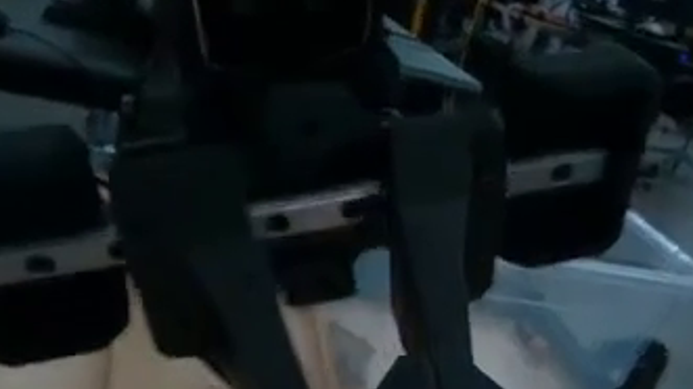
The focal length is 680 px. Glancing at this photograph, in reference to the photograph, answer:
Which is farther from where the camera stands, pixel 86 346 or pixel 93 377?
pixel 93 377

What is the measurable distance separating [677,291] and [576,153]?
32.2cm

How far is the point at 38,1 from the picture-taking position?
3.222 ft

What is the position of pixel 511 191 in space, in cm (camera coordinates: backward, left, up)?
(-19.2, -4.6, 0.0)

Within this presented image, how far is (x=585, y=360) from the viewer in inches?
19.47

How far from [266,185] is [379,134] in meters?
0.032

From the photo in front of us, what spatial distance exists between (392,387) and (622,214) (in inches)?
5.42

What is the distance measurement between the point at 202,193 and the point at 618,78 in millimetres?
110

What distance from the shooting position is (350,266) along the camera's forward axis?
0.199 metres

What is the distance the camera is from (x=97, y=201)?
166mm

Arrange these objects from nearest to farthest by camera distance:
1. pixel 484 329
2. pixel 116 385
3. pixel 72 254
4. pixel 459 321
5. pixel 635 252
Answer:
pixel 459 321 < pixel 72 254 < pixel 116 385 < pixel 484 329 < pixel 635 252

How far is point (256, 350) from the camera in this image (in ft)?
0.438

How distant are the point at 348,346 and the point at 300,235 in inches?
14.49

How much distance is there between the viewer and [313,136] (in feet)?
0.585

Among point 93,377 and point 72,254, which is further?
point 93,377

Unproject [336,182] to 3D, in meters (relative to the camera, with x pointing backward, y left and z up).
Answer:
(-0.182, 0.003, 0.003)

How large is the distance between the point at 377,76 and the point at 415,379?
0.365 ft

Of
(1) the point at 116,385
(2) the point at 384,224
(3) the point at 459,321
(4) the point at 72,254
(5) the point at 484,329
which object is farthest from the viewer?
(5) the point at 484,329

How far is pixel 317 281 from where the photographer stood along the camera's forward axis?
0.200 metres

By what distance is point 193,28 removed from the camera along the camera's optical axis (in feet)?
0.566

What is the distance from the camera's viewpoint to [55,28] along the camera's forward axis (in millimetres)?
894

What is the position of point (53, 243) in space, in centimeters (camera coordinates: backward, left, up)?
(-16.4, 7.1, -1.2)

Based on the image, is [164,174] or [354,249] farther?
[354,249]
